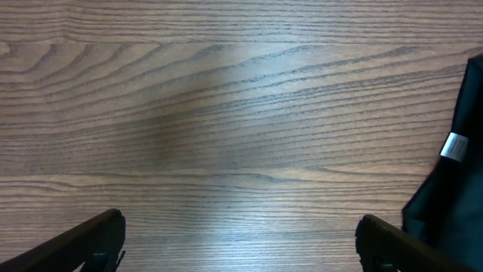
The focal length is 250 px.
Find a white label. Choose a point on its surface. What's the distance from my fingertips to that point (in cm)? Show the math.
Where the fingertips would meet: pixel (240, 223), depth ≈ 9.5 cm
White label: pixel (453, 151), depth ≈ 25.5 cm
Forward = object depth - fingertip depth = 25.5 - 9.5 = 16.0 cm
Right of the fingertips ≈ 22.4 cm
Down from the fingertips ≈ -1.8 cm
Straight-line distance = √(forward² + right² + down²) = √(16.0² + 22.4² + (-1.8)²) = 27.6 cm
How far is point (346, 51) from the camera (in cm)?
23.4
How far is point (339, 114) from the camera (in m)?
0.245
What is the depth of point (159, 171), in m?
0.244
